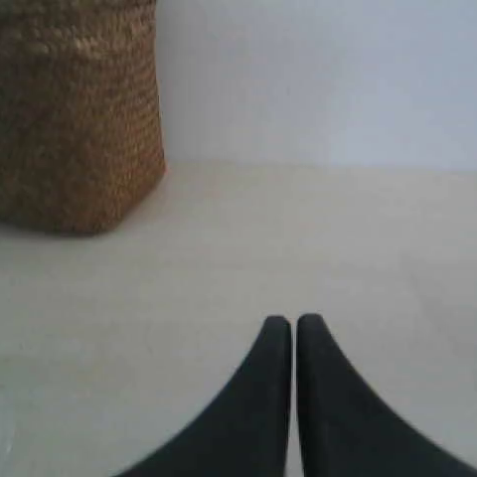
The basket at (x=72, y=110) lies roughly 38 centimeters from the fingertips.
